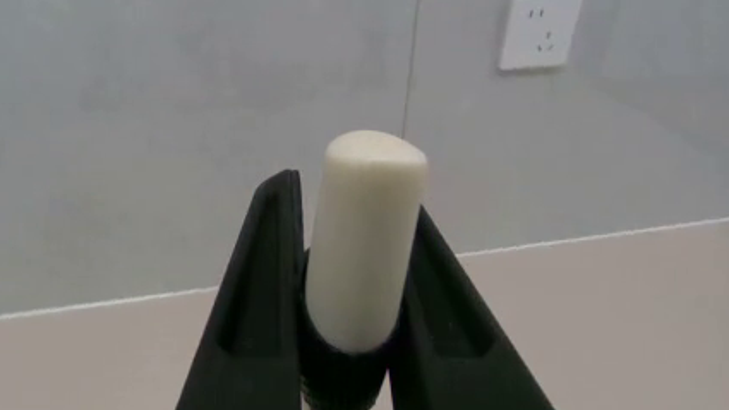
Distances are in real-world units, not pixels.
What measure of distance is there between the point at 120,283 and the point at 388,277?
598 mm

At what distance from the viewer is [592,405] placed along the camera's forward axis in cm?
55.7

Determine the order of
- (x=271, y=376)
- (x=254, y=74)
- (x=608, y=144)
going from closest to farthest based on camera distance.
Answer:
1. (x=271, y=376)
2. (x=254, y=74)
3. (x=608, y=144)

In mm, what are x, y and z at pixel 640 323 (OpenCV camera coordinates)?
(309, 135, 666)

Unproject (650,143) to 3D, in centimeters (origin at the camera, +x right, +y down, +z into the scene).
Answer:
(35.2, -7.5, 74.2)

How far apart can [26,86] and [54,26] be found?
0.199 ft

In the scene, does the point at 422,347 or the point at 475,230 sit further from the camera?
the point at 475,230

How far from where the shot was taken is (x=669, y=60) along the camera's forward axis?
68.0cm

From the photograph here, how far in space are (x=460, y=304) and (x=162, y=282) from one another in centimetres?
59.1

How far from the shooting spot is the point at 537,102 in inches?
25.57

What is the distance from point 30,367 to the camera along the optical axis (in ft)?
1.707

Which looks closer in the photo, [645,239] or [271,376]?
[271,376]

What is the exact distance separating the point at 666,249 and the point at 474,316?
2.668 ft

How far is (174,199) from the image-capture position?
567 millimetres

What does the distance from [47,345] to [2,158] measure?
0.669 feet

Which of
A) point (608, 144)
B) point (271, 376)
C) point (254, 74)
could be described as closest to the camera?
point (271, 376)

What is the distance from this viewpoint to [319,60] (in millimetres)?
543

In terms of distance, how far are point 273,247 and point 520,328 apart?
1.934 feet

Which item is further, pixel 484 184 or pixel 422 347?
pixel 484 184

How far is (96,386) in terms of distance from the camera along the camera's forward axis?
0.512 metres

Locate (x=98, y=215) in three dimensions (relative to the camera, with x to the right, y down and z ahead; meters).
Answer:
(-0.276, 0.011, 0.547)

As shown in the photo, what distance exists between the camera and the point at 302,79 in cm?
54.6

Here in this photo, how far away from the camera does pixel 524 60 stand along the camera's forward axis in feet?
2.010
